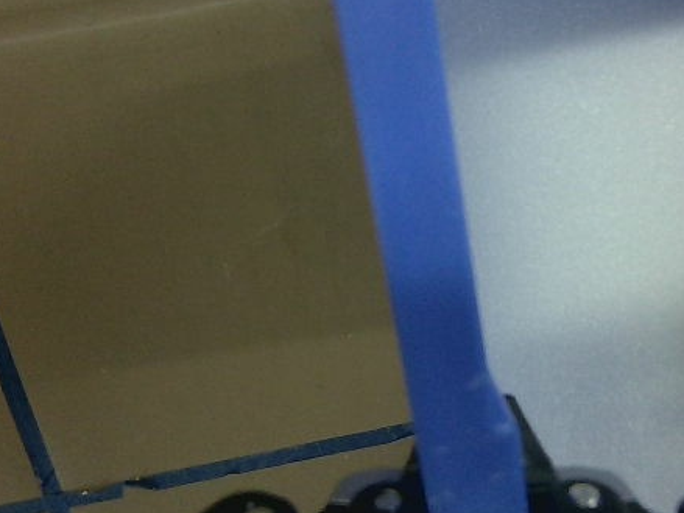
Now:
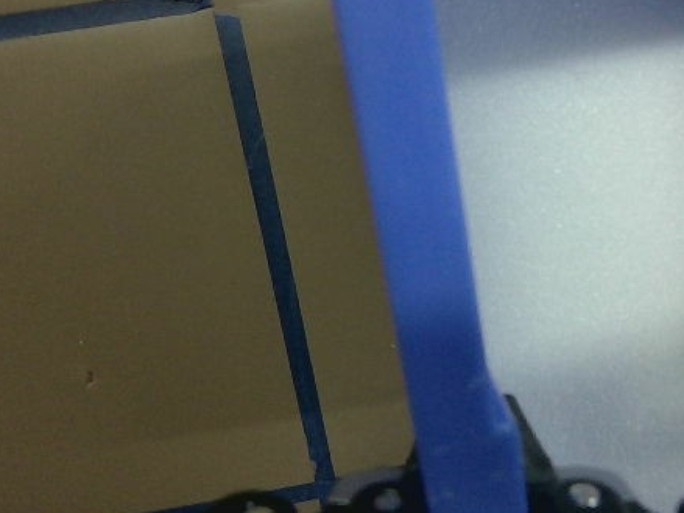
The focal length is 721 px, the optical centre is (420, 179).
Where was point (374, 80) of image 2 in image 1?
moved
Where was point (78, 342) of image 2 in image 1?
out of view
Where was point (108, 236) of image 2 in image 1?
out of view
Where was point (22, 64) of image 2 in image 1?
out of view
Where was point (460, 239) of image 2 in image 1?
moved
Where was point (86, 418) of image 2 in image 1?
out of view
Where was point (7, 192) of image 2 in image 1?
out of view
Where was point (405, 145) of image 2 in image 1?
moved
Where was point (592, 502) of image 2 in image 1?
on the gripper
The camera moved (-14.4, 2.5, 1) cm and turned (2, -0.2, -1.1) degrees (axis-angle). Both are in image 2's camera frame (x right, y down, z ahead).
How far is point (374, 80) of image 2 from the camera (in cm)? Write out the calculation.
In image 1: it moved, so can't triangulate
Depth ~ 9.1 cm
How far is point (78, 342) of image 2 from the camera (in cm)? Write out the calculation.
In image 1: out of view, so can't triangulate
Depth ~ 32.6 cm
